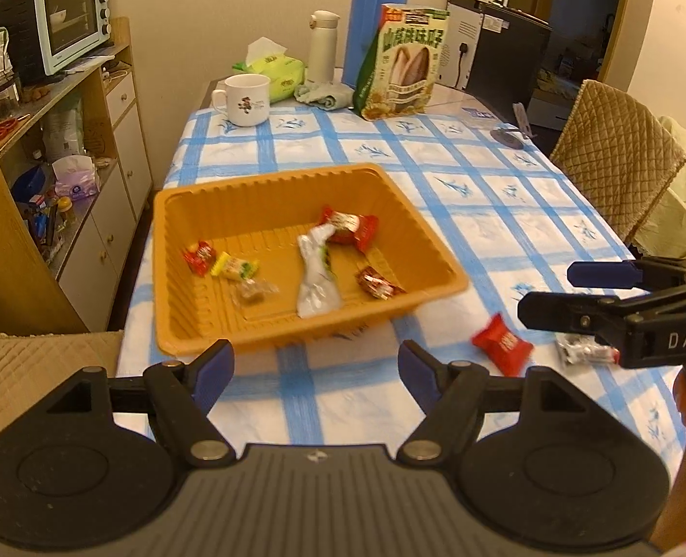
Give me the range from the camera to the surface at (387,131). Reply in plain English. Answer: The distance from the camera to the surface at (387,131) is 66.5 cm.
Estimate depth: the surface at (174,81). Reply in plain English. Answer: The surface at (174,81) sits 116.6 cm from the camera.
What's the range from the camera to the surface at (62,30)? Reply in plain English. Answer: The surface at (62,30) sits 63.2 cm from the camera.
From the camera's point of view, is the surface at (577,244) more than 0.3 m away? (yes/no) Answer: yes
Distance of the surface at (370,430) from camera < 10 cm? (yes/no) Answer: no
